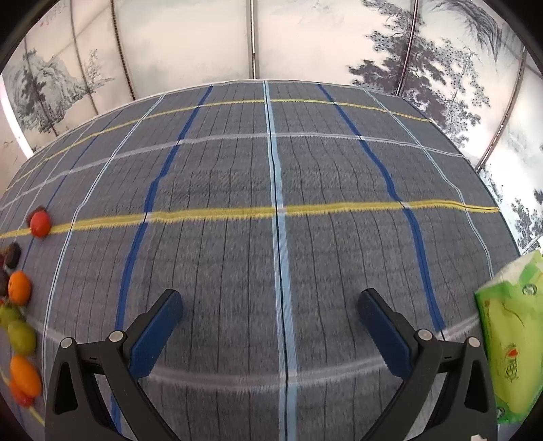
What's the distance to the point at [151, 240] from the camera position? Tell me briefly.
The distance between the lens and the point at [151, 240] is 134 millimeters.

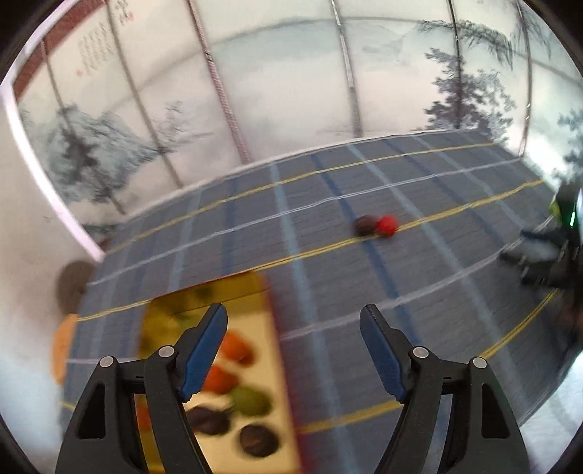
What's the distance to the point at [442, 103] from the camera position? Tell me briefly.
The distance between the lens and the point at [442, 103] is 638 millimeters.

